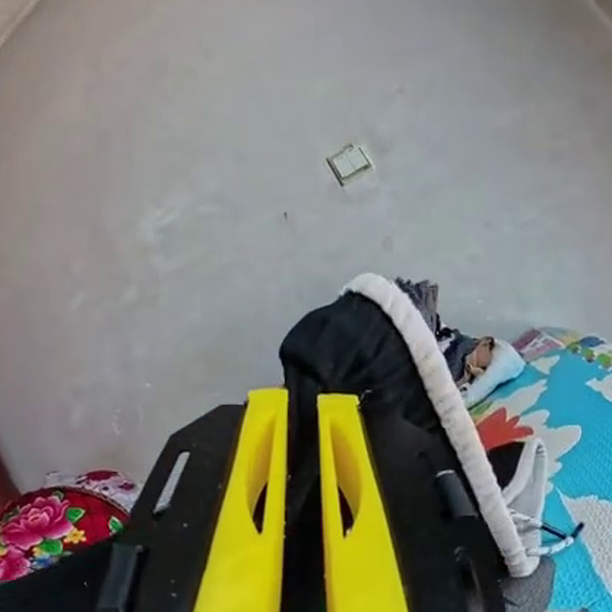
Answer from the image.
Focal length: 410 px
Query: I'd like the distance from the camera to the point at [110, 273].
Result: 1.74 metres
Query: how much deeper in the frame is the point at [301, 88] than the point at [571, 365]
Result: 0.71 metres
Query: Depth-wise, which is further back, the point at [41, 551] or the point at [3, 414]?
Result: the point at [3, 414]
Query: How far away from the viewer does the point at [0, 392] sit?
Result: 1.93 metres
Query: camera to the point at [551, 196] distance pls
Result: 1.39 metres
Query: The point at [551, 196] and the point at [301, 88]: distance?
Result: 1.02 metres
